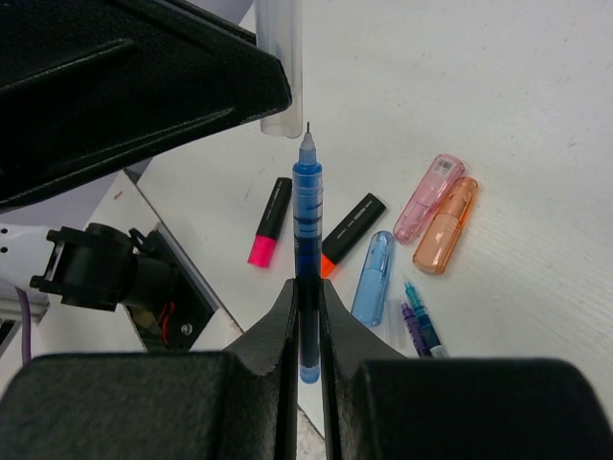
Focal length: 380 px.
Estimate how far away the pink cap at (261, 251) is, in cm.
41.8
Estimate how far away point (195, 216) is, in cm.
51.9
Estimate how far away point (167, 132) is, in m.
0.094
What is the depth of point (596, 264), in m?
0.251
